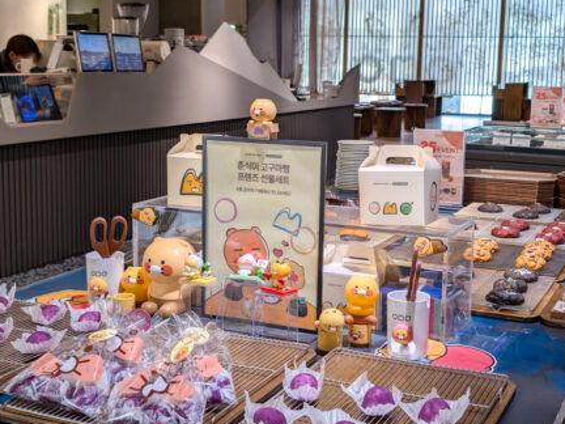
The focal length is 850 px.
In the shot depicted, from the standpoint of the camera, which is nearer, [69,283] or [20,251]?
[69,283]

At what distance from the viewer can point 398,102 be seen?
15.9 metres

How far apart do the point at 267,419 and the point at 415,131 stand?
2.43m

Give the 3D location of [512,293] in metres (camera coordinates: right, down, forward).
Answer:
(0.69, 0.25, 2.60)

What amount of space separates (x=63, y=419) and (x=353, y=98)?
9.81m

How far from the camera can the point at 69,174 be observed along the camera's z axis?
599 cm

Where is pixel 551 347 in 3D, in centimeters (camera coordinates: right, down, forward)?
(70, 35, 227)

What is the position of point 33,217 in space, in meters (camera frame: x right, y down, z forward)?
(-1.68, 0.04, 5.67)

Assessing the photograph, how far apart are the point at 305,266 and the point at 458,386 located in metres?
0.56

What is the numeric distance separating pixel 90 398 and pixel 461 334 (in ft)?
3.62

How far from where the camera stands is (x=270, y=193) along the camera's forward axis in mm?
2272

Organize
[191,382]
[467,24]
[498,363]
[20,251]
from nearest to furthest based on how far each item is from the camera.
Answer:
[191,382], [498,363], [20,251], [467,24]

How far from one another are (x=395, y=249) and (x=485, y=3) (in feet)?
55.7

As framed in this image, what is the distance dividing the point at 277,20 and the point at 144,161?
156 inches

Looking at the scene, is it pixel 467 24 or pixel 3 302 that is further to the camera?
pixel 467 24

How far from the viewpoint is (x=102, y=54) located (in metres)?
6.28

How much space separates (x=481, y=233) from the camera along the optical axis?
11.8 ft

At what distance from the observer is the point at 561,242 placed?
11.4 ft

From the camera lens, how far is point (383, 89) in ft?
63.8

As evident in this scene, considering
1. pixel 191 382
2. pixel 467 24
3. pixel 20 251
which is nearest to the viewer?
pixel 191 382

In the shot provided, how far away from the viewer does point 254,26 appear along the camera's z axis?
10.2 meters

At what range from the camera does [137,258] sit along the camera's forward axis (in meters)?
2.58
